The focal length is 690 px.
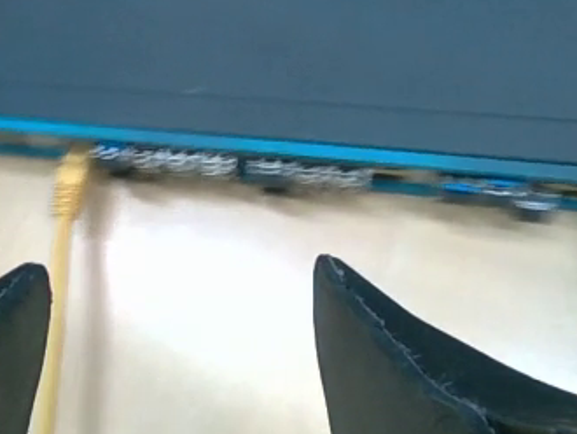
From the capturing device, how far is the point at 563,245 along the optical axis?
0.283 metres

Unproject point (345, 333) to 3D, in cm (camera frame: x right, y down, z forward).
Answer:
(0.9, 2.0, 12.1)

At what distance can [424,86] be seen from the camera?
261 mm

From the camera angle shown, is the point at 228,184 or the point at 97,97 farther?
the point at 228,184

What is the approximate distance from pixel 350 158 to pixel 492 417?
0.192m

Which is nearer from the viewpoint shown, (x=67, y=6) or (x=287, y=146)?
(x=287, y=146)

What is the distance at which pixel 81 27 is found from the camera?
28.1cm

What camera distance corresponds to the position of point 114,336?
287mm

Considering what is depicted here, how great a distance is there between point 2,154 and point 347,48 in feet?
0.556

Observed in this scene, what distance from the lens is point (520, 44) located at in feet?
0.859

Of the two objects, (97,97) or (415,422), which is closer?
(415,422)

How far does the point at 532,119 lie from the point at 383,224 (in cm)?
7.1

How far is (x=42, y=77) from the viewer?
27.6cm

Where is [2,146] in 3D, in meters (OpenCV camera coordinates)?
(-0.130, -0.032, 0.301)

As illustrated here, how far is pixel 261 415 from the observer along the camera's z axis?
0.273 meters

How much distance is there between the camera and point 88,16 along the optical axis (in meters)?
0.282

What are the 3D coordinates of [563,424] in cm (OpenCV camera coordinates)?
(2.5, 1.9, 6.6)

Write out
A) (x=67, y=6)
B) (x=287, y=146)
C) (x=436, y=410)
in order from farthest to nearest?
(x=67, y=6) > (x=287, y=146) > (x=436, y=410)

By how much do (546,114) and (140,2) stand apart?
164mm

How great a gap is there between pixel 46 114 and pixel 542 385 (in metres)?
0.232

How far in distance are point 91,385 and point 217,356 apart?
54 mm

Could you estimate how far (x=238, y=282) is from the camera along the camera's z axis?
0.949ft

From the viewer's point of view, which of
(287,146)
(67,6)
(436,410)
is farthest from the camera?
(67,6)
